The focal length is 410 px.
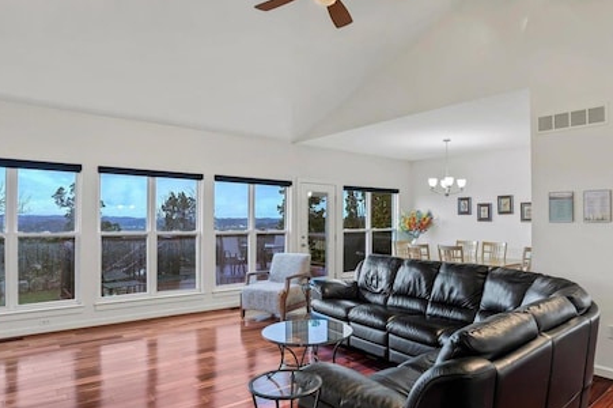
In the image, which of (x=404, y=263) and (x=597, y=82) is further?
(x=404, y=263)

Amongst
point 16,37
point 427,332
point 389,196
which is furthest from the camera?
point 389,196

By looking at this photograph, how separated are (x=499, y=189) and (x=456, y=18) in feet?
12.3

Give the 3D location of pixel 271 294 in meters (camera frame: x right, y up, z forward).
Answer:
(-0.45, -1.22, 5.49)

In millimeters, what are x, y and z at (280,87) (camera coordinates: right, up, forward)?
(-331, 1625, 5906)

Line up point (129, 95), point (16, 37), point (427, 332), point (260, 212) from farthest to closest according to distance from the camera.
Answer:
point (260, 212), point (129, 95), point (16, 37), point (427, 332)

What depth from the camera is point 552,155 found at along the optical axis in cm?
385

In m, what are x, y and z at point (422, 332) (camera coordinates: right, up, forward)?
(1.03, -1.14, 3.45)

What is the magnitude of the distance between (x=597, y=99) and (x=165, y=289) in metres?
5.97

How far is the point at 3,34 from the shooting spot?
435 cm

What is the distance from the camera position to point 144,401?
331 centimetres

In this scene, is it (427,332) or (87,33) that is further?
(87,33)

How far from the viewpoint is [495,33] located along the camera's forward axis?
14.4 feet

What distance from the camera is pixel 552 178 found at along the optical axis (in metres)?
3.84

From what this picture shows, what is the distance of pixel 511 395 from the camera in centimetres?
162

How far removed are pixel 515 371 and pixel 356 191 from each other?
22.3 feet

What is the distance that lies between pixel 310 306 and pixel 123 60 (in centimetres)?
365

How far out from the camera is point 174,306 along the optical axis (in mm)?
6301

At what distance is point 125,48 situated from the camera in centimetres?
474

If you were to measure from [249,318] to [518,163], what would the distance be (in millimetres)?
5434

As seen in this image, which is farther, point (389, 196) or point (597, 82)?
point (389, 196)

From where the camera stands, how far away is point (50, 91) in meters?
5.20

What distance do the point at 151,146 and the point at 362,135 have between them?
3152 mm
